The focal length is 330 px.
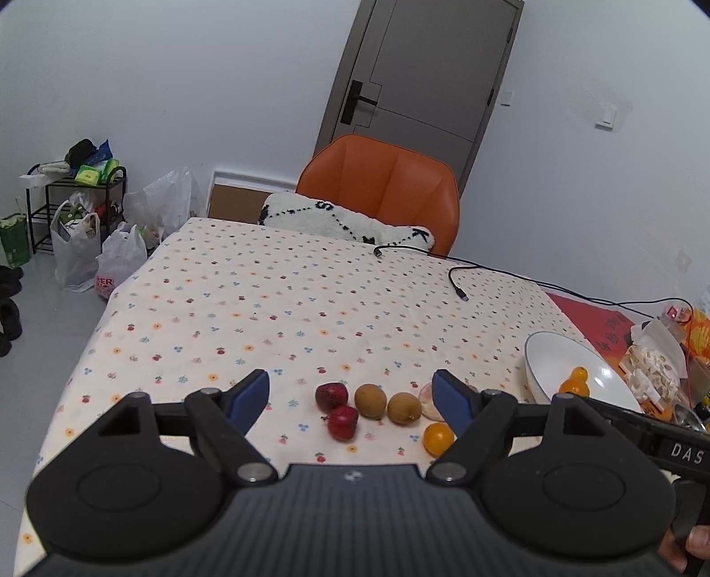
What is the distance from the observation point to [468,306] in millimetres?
468

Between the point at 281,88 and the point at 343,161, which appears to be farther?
the point at 281,88

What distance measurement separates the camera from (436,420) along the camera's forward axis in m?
0.26

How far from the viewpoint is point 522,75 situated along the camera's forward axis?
51.46 inches

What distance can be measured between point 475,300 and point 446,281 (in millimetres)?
59

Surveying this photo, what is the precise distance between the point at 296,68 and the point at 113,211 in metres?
1.14

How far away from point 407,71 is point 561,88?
75.9 centimetres

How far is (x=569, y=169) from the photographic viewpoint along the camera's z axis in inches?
41.57

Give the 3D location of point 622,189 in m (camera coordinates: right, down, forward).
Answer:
(0.905, -0.344, 0.818)

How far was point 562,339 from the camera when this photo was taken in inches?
15.12

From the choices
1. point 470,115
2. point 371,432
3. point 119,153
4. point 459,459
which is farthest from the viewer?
point 470,115

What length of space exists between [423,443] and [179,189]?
4.765 ft

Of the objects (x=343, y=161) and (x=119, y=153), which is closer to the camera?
(x=343, y=161)

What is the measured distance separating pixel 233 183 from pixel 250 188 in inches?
3.93

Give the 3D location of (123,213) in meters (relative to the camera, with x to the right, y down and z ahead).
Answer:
(-1.105, -0.365, 1.276)

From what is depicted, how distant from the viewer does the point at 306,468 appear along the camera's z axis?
59 mm

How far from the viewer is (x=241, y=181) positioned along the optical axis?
154.2 cm

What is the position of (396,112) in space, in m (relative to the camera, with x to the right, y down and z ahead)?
(0.209, -0.894, 1.512)

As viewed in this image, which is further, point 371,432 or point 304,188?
point 304,188

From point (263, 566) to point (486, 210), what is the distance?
1.74 meters

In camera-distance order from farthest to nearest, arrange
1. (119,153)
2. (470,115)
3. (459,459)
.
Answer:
(470,115)
(119,153)
(459,459)

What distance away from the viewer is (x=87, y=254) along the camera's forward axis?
44.55 inches

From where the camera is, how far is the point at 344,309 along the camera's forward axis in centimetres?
37.0
